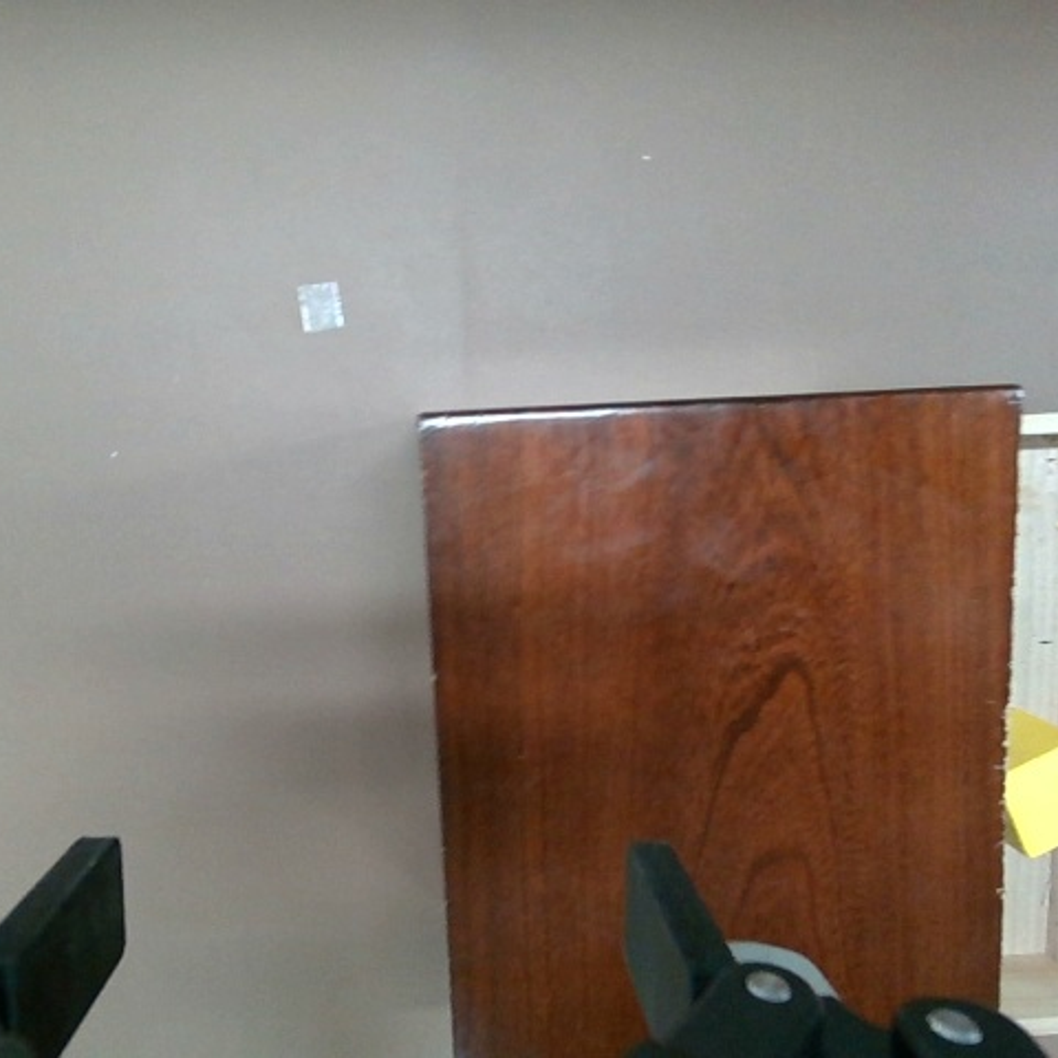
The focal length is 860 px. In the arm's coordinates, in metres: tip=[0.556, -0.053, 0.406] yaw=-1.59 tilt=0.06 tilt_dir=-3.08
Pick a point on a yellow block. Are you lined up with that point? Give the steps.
Yellow block: pixel (1056, 799)
Spot straight below the gripper: (411, 538)
Error right in the image ≈ 0.326 m
Error up in the image ≈ -0.114 m
Image right, in the arm's axes = (cos(yaw), sin(yaw)) = (cos(-1.59), sin(-1.59)) = (-0.019, -1.000)
Image up, in the arm's axes = (-sin(yaw), cos(yaw)) = (1.000, -0.019)
Move = error right · image right + error up · image up = 0.326 · (-0.019, -1.000) + (-0.114) · (1.000, -0.019) = (-0.120, -0.324) m
Target = tip + move = (0.556, -0.053) + (-0.120, -0.324) = (0.436, -0.377) m
Length of the move = √((-0.120)² + (-0.324)²) = 0.346 m
Lined up (within 0.02 m)? 0.346 ≥ 0.02, so no
